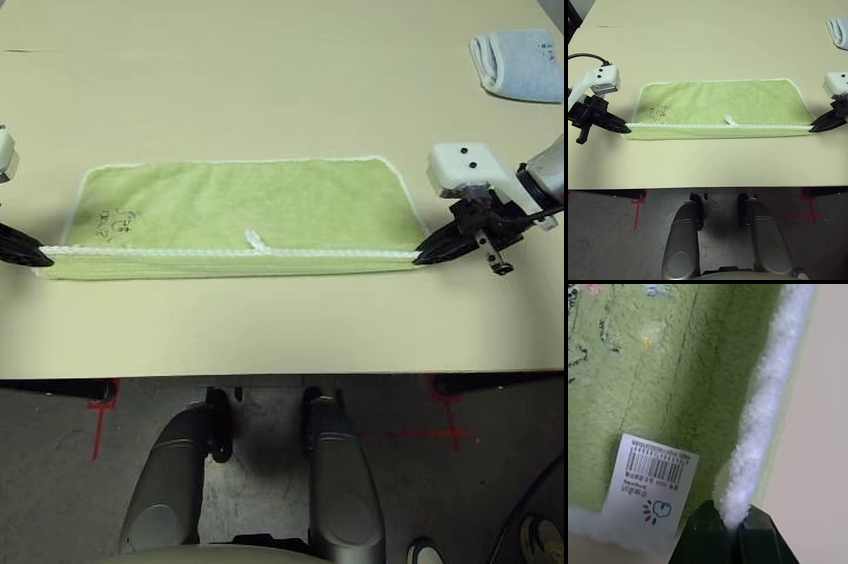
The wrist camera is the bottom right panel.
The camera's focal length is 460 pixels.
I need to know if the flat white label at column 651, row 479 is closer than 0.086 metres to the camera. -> No.
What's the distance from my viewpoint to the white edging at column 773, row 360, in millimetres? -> 111
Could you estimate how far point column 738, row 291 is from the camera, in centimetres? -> 13.9
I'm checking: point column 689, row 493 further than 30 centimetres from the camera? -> No.
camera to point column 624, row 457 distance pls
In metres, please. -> 0.132
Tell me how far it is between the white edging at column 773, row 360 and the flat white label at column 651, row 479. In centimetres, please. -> 4.9
